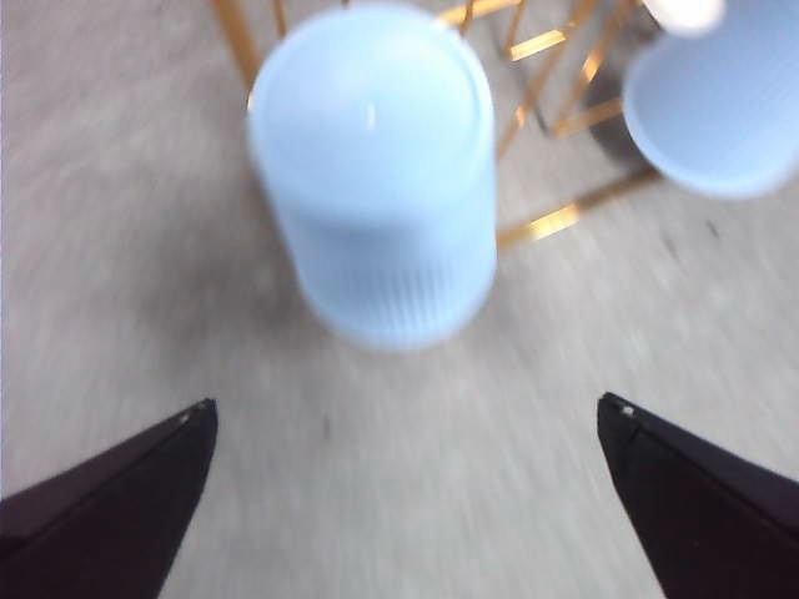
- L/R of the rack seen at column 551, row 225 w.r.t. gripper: right
